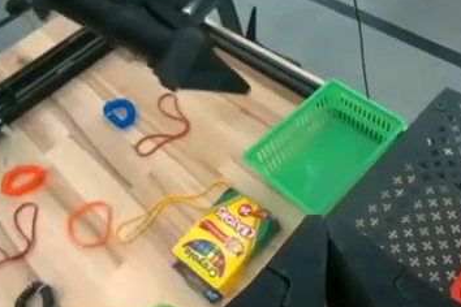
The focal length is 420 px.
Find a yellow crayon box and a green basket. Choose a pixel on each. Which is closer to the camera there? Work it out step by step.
Yellow crayon box: at (224, 240), depth ~ 44.6 cm
Green basket: at (314, 155), depth ~ 52.2 cm
Compare the depths: 44.6 < 52.2
Closer to the camera: yellow crayon box
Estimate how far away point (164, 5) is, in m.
0.395
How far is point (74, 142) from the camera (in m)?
0.593
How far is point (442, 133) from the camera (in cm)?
34.9
